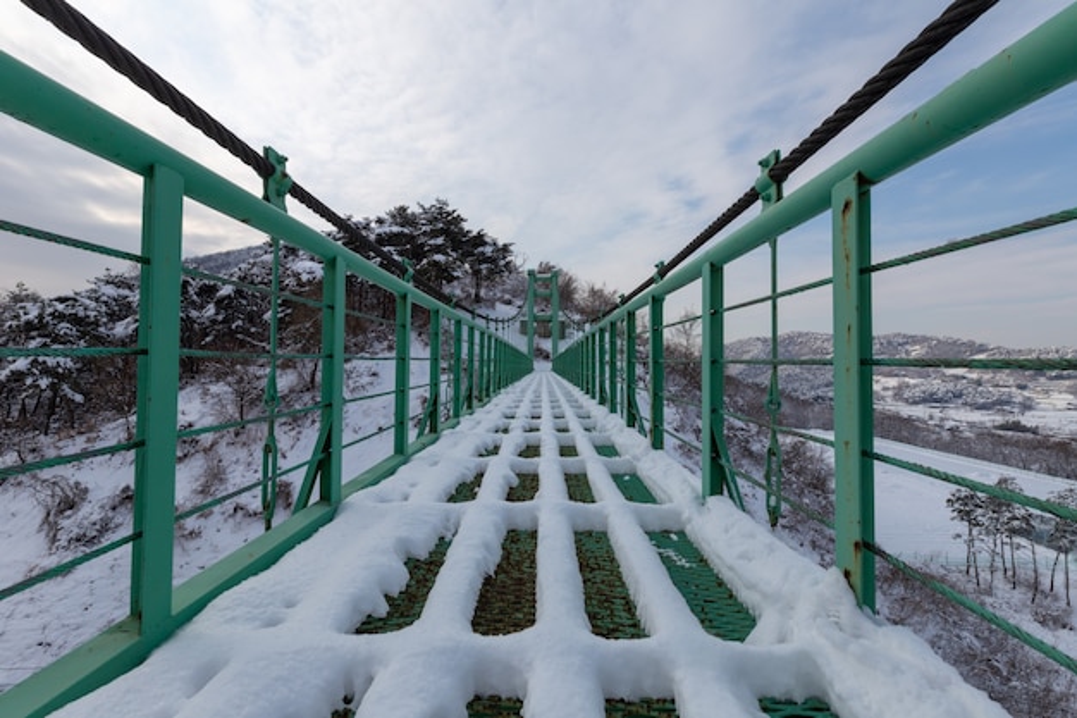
[request] Along the viewing direction, how far away is the green steel beam at x=155, y=403?
Options: 33 centimeters | 125 centimeters | 243 centimeters | 65 centimeters
[reply] 125 centimeters
[request] What gripper opening do I need for the green steel beam at x=155, y=403?
Options: 6 centimeters | 9 centimeters
[reply] 9 centimeters
[request] Work out how long the green steel beam at x=155, y=403 is.
Options: 52 centimeters | 75 centimeters | 109 centimeters | 159 centimeters
[reply] 109 centimeters
